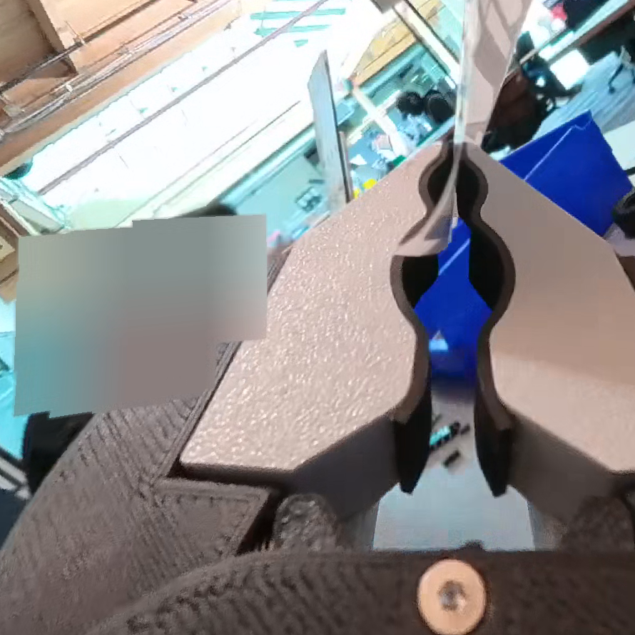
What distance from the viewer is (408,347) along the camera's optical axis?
0.261 feet

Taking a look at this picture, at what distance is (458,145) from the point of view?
11.4cm

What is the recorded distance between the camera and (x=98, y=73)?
5106 mm

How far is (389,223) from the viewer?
101 mm

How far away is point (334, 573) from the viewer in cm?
5.8

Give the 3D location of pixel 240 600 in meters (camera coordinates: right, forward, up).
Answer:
(-0.005, 0.058, -0.023)

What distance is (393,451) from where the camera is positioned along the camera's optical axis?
7.6cm

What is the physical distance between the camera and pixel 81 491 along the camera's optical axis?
74 millimetres

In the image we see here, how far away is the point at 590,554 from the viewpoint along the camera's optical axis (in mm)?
54

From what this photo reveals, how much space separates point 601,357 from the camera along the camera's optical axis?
0.07 m
